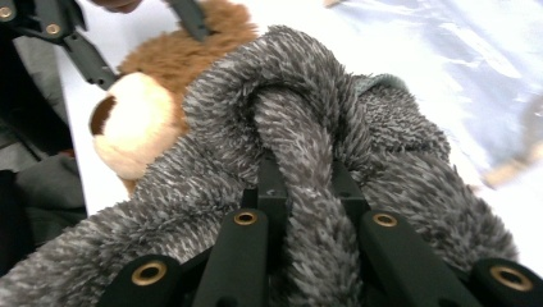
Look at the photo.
Distance between pixel x=145, y=94 and pixel x=415, y=202 please
Report lengths in cm. Reply in plain English.
Answer:
I get 13.6 cm.
Say the depth of pixel x=103, y=117. Report lengths in cm. Reply in plain English.
Answer:
It's roughly 14.6 cm from the lens.
what is distance of pixel x=165, y=244 to the camera
Report lengths in cm. Reply in plain English.
Answer:
It's about 9.1 cm away.
What distance is there between pixel x=473, y=113 and pixel x=366, y=23? Report lengths in cm. Reply in plain English.
Answer:
Looks like 14.0 cm.
Find the distance between pixel x=165, y=244 and pixel x=49, y=178. Report lengths in cm. Reply in plain English.
Answer:
Best guess: 33.2 cm.
If I'm looking through this camera, how far away is pixel x=415, y=202? Report lengths in cm. Reply in plain English.
Answer:
The depth is 8.8 cm.
Camera distance of pixel x=366, y=23? Report lengths in cm. Reply in plain English.
Answer:
Estimated at 29.6 cm.
